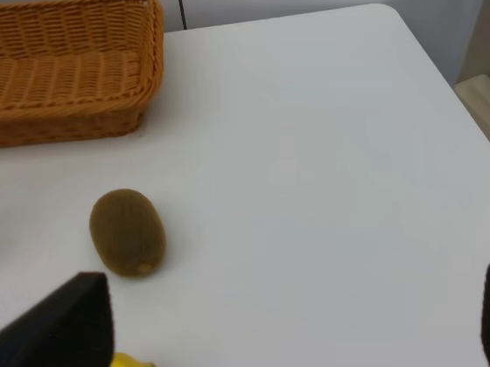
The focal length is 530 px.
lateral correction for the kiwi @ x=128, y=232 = Left
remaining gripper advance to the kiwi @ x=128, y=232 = 9.7 in
